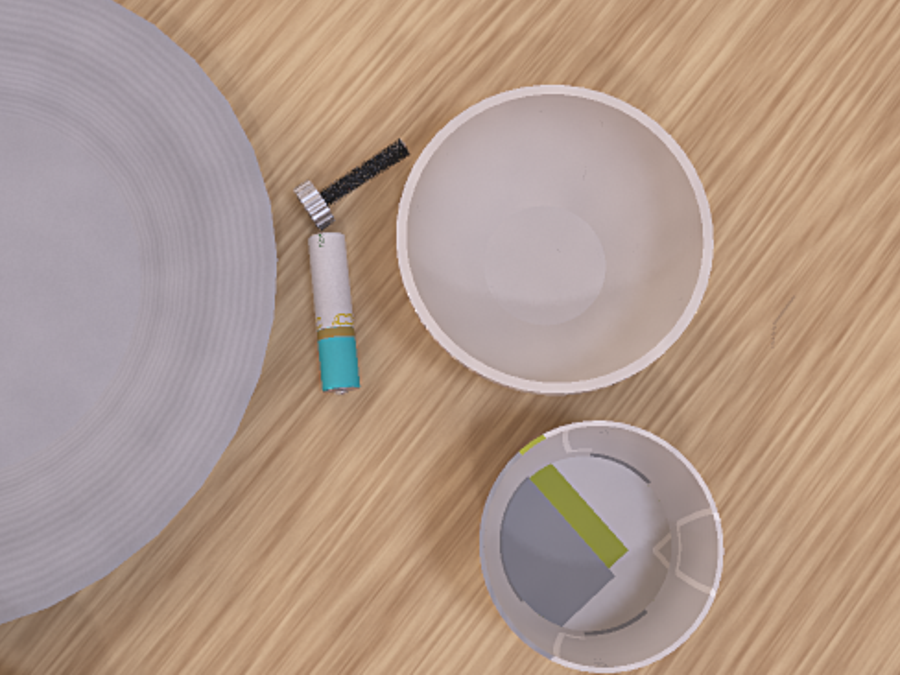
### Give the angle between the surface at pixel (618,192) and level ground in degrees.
Approximately 45°

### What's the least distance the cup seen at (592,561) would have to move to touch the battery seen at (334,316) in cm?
Approximately 4.9 centimeters

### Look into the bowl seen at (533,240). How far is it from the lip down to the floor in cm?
Approximately 3.7 centimeters

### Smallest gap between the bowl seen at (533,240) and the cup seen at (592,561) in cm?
Approximately 0.8 centimeters

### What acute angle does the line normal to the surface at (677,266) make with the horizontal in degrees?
Approximately 23°

